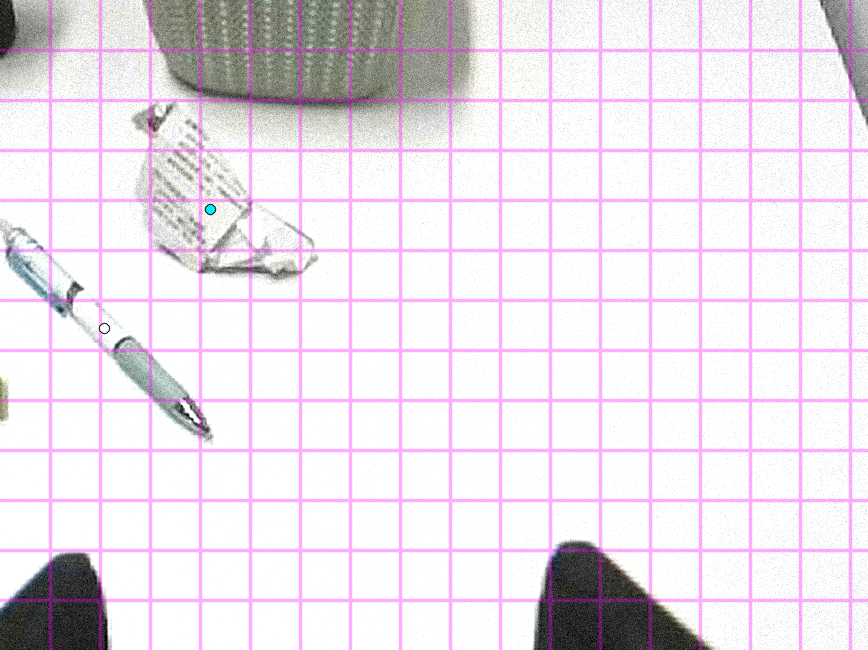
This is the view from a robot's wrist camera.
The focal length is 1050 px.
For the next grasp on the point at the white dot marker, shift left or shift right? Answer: left
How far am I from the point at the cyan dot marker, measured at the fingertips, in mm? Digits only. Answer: 351
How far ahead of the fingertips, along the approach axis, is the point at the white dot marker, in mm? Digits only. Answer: 305
